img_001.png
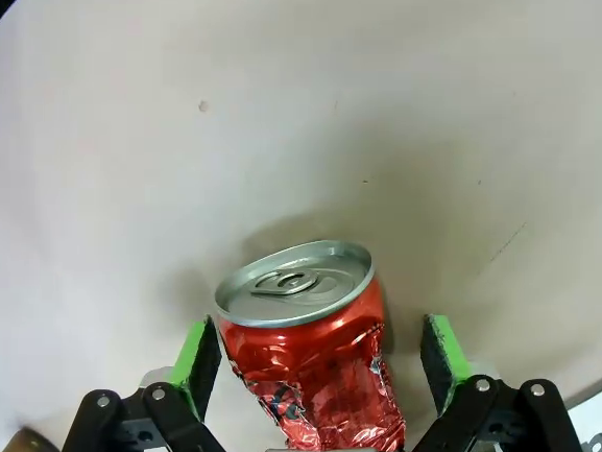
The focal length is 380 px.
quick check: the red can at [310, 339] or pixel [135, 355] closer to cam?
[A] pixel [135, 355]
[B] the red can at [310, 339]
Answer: B
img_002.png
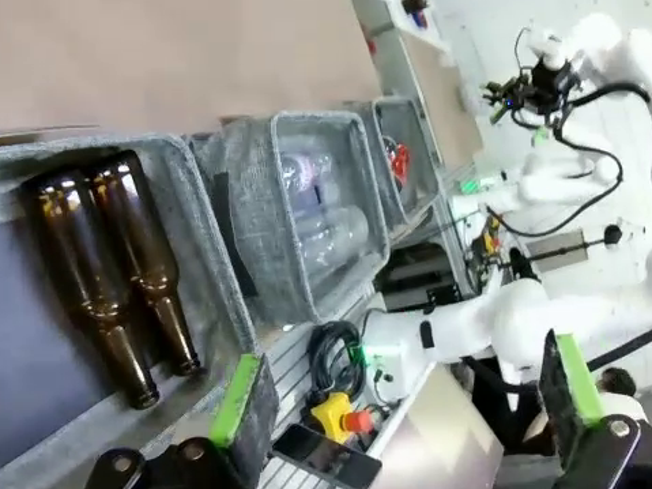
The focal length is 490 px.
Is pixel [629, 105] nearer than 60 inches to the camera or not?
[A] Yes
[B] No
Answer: B
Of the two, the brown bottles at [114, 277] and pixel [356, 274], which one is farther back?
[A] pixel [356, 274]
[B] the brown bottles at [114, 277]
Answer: A
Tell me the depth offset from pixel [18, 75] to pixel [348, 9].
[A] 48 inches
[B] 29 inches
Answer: B
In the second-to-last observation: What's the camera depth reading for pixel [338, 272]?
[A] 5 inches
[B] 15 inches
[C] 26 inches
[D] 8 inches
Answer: A
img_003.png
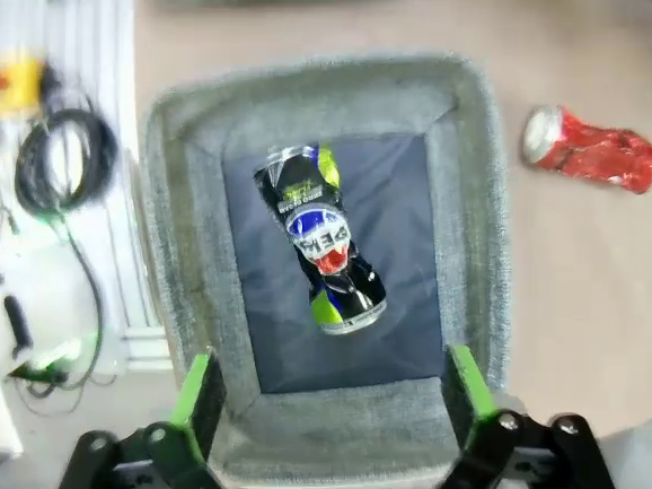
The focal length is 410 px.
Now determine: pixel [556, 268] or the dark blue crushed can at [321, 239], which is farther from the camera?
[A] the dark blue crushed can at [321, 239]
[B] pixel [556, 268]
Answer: B
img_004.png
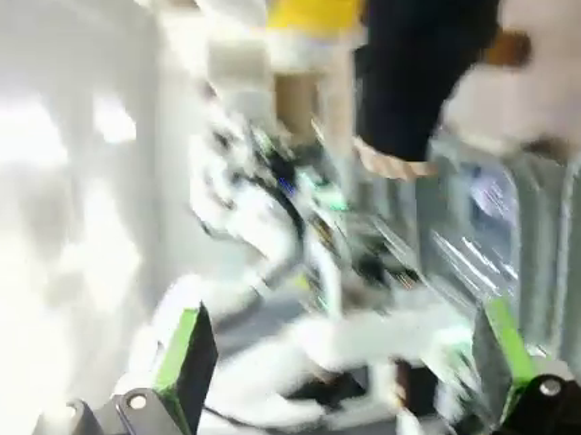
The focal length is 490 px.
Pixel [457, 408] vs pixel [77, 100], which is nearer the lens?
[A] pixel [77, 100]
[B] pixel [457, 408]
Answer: B
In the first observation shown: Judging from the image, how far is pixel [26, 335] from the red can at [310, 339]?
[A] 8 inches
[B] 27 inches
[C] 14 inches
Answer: A
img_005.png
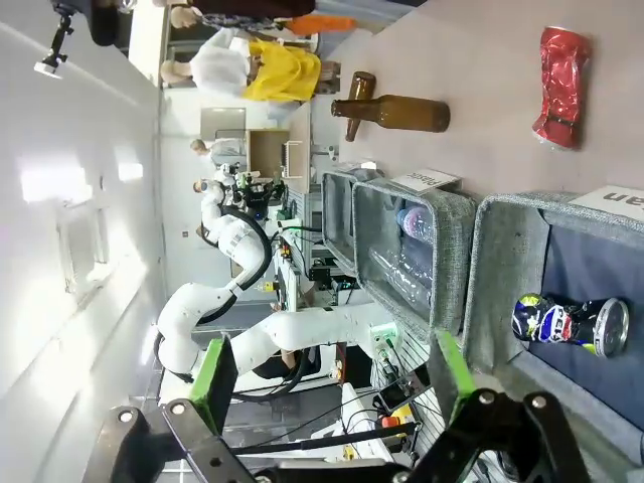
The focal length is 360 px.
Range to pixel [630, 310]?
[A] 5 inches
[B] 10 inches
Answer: B
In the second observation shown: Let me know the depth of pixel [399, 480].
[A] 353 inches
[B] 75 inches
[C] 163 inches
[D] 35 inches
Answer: D
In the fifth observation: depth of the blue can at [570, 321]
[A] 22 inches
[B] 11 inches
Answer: B
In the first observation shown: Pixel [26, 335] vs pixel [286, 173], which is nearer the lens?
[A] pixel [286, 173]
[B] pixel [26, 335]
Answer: A
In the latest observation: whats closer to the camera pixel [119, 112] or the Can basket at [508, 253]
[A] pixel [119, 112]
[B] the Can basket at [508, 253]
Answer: B
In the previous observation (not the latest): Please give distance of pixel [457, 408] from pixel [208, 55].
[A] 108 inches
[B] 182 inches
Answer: B
